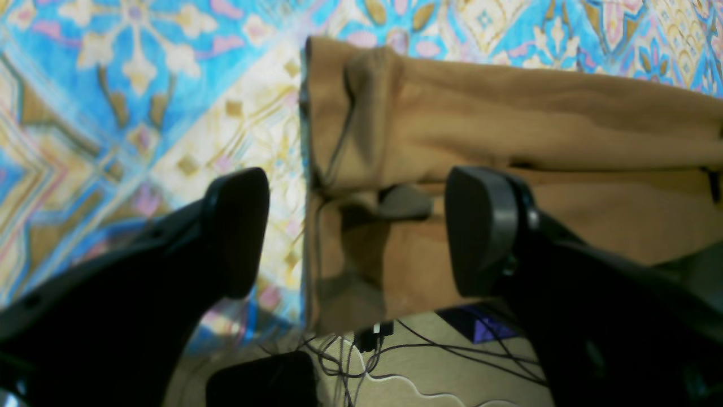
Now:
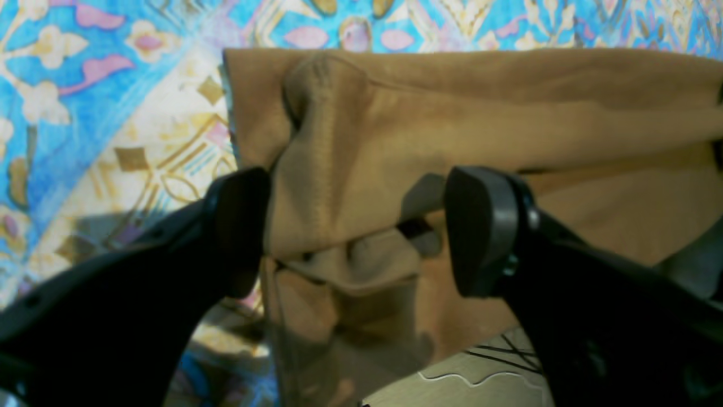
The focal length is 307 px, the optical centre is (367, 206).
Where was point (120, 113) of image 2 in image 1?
[231, 75]
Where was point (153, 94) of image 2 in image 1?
[255, 66]
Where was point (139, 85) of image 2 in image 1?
[247, 58]
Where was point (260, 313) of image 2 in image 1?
[304, 235]
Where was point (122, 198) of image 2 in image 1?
[222, 134]
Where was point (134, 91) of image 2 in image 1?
[243, 63]
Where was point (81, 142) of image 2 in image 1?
[204, 91]
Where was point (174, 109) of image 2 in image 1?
[266, 78]
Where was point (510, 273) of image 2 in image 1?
on the gripper
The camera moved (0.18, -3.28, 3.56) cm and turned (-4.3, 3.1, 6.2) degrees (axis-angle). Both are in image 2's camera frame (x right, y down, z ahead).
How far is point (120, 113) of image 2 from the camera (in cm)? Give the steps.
Same point in image 1: (231, 75)
Lens distortion: small
Without the rotation = (231, 75) rotated by (4.3, -3.1, -6.2) degrees = (190, 60)
Shift in x = 190 - 120 = 70 px
Pixels from centre = 190 - 367 = -177 px
Depth = (focal length * move right - pixels from centre * move ahead) / shift = (307 * 0.18 - (-177) * 3.56) / 70 = (55.26 - (-630.12)) / 70 = 685.38 / 70 = 9.8 cm
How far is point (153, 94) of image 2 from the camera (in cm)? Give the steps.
Same point in image 1: (255, 66)
Lens distortion: small
Without the rotation = (255, 66) rotated by (4.3, -3.1, -6.2) degrees = (214, 48)
Shift in x = 214 - 153 = 61 px
Pixels from centre = 214 - 367 = -153 px
Depth = (focal length * move right - pixels from centre * move ahead) / shift = (307 * 0.18 - (-153) * 3.56) / 61 = (55.26 - (-544.68)) / 61 = 599.94 / 61 = 9.8 cm
